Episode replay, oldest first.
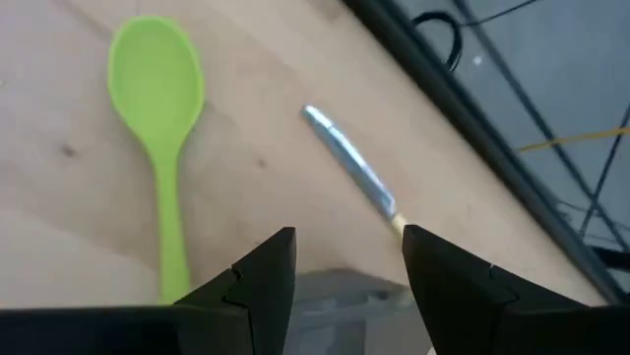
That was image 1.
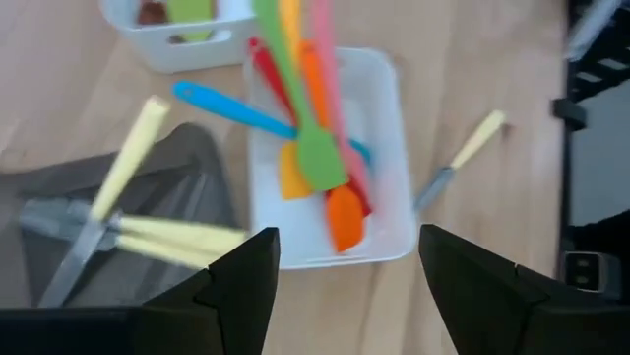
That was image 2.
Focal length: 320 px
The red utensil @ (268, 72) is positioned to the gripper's left.
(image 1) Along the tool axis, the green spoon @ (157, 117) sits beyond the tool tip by 6.8cm.
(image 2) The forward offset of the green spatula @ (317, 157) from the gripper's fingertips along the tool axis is 19.5cm.
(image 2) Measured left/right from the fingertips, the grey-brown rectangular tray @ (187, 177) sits 14.2cm to the left.
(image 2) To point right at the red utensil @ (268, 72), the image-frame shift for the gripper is up.
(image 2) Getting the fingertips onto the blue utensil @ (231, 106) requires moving 8.2cm to the left, 2.2cm up and 17.3cm forward.
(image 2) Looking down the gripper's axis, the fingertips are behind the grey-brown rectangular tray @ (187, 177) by 20.6cm.
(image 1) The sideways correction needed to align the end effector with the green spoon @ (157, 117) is 9.3cm to the left.
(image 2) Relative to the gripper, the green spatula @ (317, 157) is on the left.
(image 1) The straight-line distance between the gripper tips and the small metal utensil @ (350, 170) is 12.8cm.
